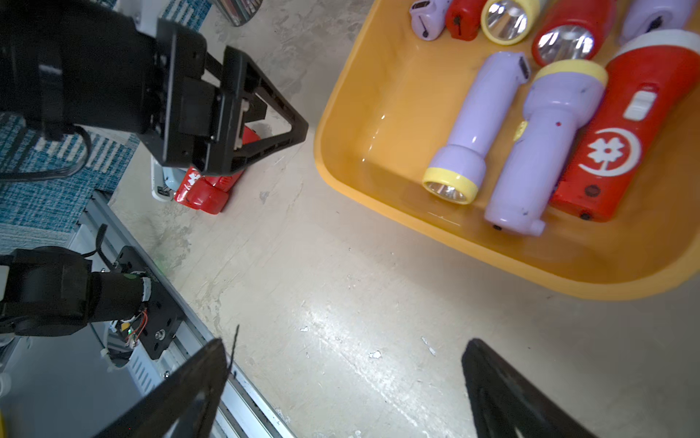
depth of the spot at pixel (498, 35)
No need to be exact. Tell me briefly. It's 239 mm away.
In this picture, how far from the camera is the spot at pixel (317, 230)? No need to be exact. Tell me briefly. The camera is 291 mm from the spot at pixel (317, 230).
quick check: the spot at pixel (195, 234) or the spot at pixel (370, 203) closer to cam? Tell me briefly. It looks like the spot at pixel (370, 203) is nearer.
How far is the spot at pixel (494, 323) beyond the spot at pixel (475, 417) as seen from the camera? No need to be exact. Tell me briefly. Around 111 mm, I think.
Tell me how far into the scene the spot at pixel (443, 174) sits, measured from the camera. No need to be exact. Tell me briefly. 207 mm from the camera.
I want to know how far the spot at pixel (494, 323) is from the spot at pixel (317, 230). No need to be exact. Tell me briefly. Around 192 mm, point to point.
